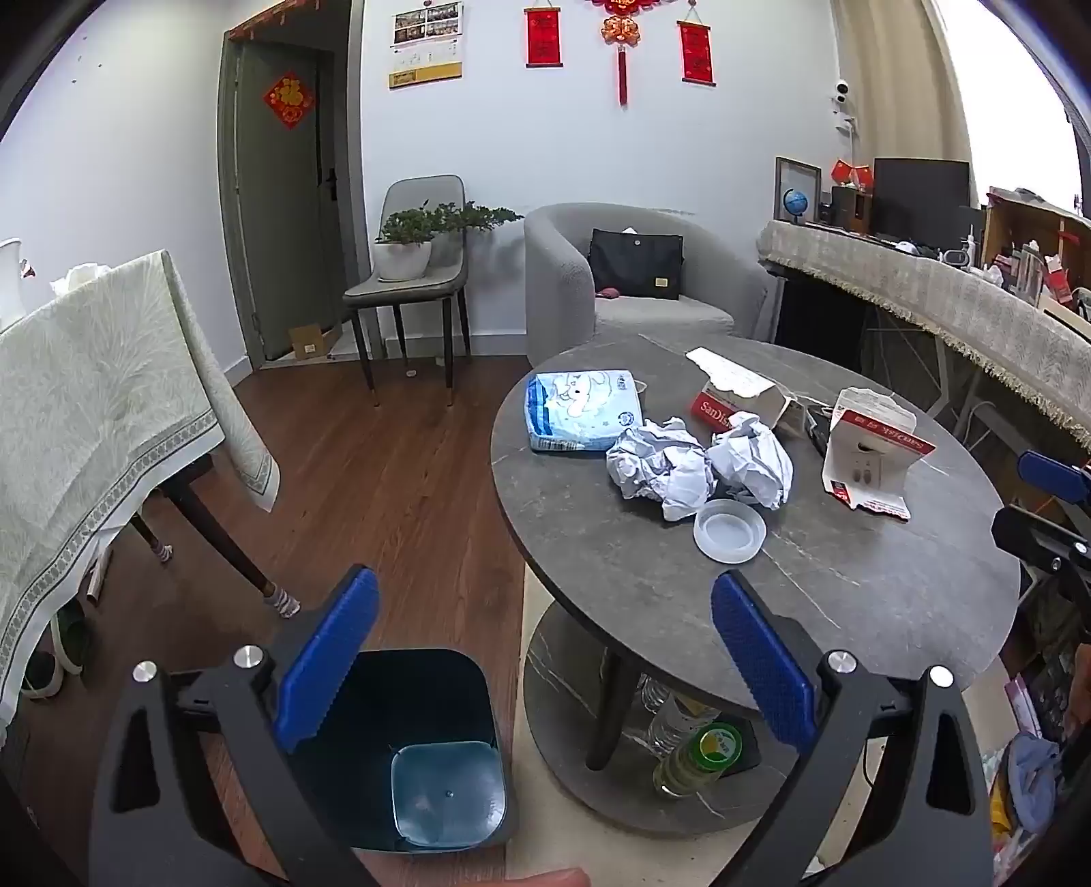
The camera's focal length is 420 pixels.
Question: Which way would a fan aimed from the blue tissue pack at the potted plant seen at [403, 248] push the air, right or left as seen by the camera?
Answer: left

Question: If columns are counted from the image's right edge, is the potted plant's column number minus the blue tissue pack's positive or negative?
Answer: positive

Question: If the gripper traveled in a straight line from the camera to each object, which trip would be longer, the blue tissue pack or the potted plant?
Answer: the potted plant

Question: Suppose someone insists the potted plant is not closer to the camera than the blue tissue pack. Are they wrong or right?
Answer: right

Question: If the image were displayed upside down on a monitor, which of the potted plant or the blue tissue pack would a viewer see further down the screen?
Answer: the potted plant

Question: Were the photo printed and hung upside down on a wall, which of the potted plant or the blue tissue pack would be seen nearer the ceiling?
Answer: the blue tissue pack

